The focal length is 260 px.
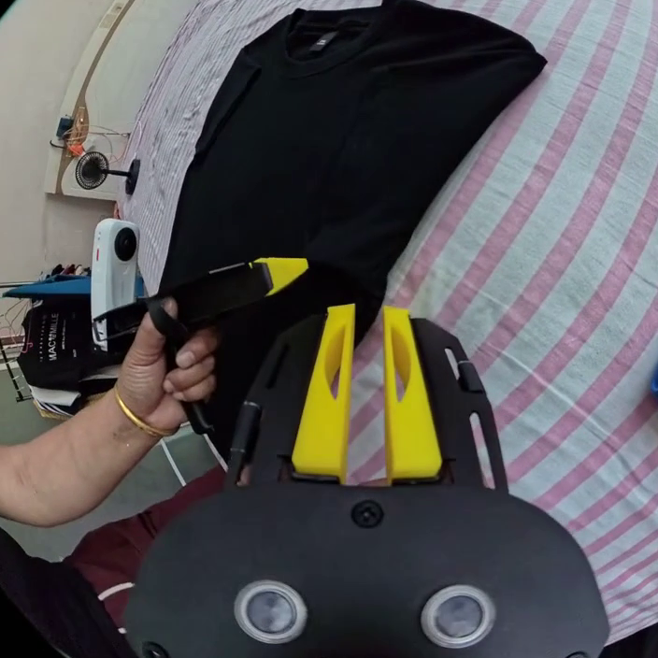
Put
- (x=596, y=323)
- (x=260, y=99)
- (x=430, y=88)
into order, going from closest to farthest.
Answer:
(x=596, y=323)
(x=430, y=88)
(x=260, y=99)

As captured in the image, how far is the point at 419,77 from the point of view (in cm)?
16.9

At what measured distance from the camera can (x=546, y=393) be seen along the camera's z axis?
0.474 feet

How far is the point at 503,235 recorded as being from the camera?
0.517 feet

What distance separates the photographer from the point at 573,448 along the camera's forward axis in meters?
0.125

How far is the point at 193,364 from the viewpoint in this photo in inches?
8.39

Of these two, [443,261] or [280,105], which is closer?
[443,261]

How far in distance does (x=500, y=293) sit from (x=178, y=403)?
0.300 meters

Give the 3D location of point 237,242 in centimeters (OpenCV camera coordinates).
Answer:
(-14.3, -12.9, 38.0)

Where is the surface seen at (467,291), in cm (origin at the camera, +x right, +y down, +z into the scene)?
(10.7, -2.9, 18.1)

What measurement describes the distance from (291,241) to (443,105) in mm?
217

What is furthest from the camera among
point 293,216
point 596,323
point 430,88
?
point 293,216

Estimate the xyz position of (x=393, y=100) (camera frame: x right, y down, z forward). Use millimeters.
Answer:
(54, -224, 191)

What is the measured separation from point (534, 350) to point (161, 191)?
1095 mm

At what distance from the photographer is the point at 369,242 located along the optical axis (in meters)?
0.224

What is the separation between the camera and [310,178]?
0.271m

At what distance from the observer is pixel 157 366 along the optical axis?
211 millimetres

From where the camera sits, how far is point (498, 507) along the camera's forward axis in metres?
0.042

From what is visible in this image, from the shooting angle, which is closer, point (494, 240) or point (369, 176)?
point (494, 240)

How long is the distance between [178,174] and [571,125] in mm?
882

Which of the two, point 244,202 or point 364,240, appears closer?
point 364,240

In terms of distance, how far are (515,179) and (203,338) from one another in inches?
11.15

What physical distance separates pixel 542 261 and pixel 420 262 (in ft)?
0.325
